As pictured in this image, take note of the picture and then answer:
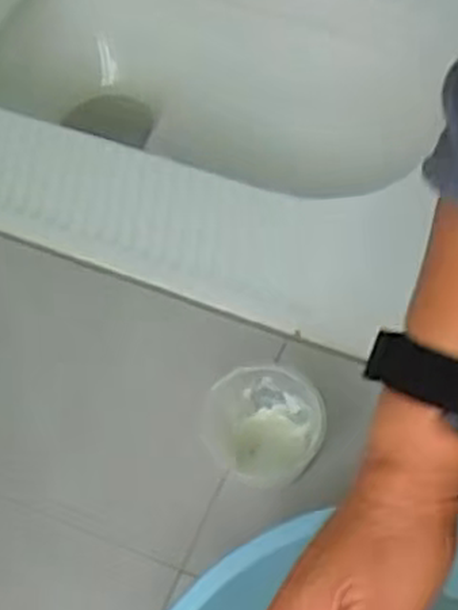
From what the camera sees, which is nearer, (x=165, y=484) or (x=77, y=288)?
(x=165, y=484)

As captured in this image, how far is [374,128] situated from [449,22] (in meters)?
0.107

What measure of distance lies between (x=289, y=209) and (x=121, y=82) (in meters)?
0.299

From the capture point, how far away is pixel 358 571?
12.17 inches

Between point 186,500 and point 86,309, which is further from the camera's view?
point 86,309

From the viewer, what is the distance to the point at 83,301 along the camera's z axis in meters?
0.627

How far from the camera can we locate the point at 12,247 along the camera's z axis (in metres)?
0.656

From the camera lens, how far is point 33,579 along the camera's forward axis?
0.516m

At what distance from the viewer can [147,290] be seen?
0.625 m

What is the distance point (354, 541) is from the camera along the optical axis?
1.033ft

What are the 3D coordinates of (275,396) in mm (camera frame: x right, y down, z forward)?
(30, 59, 550)

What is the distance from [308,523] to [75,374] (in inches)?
9.05

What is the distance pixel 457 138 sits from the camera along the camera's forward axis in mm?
305

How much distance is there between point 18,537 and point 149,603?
0.096 metres

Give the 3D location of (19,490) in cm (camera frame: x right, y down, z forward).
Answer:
(-13.8, 12.2, 56.0)

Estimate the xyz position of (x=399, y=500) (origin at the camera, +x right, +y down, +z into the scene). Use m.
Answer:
(0.064, 0.073, 0.313)

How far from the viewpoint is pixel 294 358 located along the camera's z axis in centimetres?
58.6

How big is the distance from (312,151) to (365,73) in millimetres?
87

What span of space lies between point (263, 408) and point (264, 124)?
376mm

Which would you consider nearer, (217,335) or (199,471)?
(199,471)

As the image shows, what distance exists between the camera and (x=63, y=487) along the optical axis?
21.92 inches
